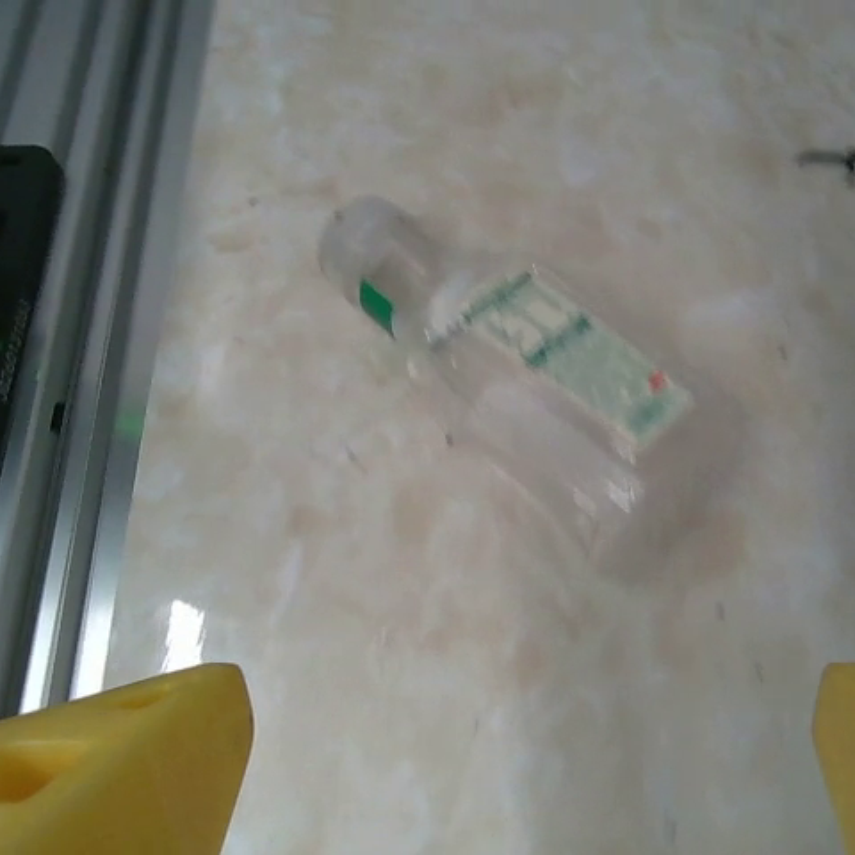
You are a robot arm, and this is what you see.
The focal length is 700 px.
Looking at the bottle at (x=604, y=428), you'd find the gripper off to the left in this shot.
As the camera sees it, getting the bottle at (x=604, y=428) to the green label at (x=521, y=316) takes a move of 0.9 inches left, 1.4 inches up and 0.8 inches forward.
